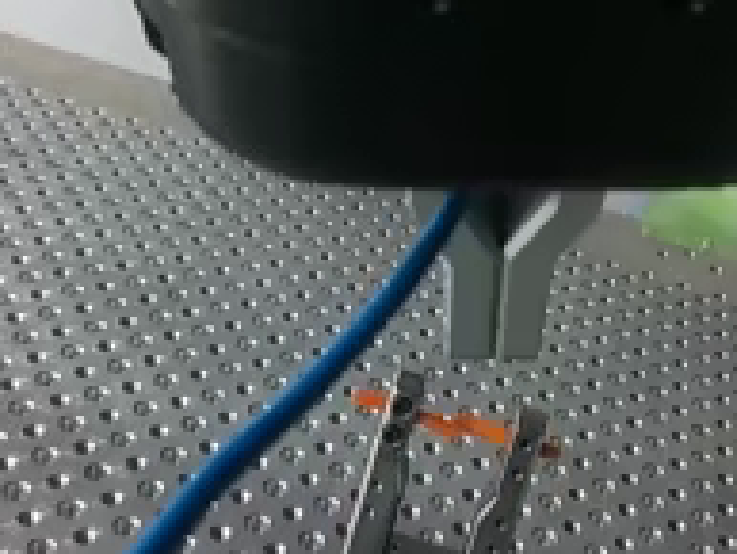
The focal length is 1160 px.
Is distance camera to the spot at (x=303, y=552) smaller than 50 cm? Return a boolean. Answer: true
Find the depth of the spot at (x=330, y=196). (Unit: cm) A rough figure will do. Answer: The depth of the spot at (x=330, y=196) is 63 cm.
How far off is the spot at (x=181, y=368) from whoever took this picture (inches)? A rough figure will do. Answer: The estimated depth of the spot at (x=181, y=368) from the camera is 19 in.
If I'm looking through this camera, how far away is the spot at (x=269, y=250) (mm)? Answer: From the lens, the spot at (x=269, y=250) is about 571 mm away.
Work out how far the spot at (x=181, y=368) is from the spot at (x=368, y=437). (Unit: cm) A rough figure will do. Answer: Between the spot at (x=181, y=368) and the spot at (x=368, y=437), the distance is 8 cm.
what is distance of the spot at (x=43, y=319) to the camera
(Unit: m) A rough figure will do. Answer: From the viewpoint of this photo, the spot at (x=43, y=319) is 0.49 m away.
